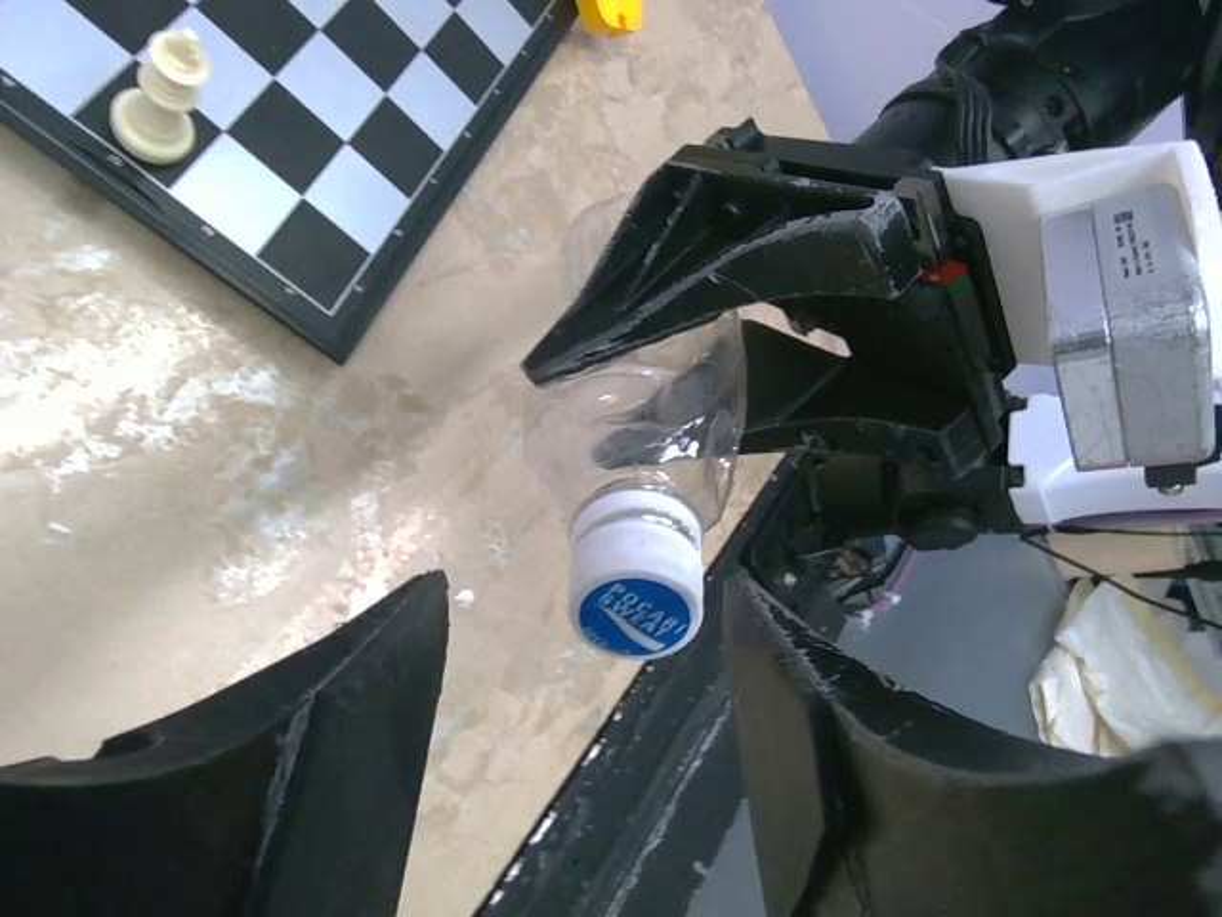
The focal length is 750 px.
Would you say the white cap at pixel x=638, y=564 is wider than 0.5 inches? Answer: Yes.
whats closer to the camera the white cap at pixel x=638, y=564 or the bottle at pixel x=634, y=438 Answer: white cap
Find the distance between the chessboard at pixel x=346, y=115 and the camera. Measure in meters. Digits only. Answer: 0.325
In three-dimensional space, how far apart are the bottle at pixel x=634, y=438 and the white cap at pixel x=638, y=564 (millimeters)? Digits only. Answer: 39
